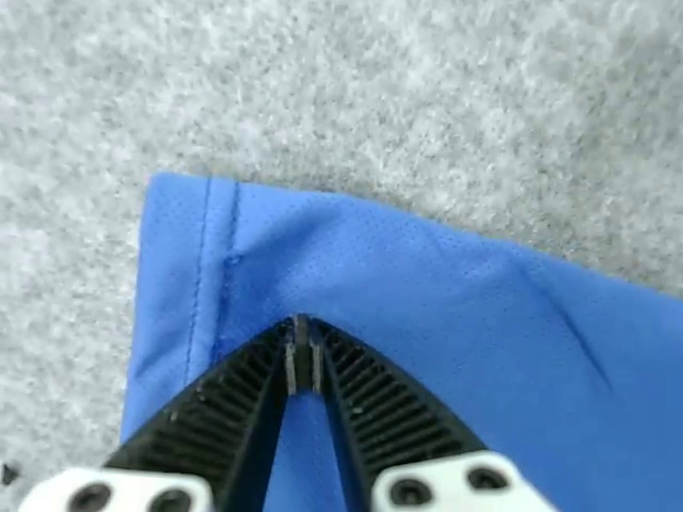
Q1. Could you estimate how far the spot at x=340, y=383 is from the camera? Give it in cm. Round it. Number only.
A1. 9

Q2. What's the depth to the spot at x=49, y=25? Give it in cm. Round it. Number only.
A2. 11

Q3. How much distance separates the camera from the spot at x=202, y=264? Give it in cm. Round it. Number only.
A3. 11

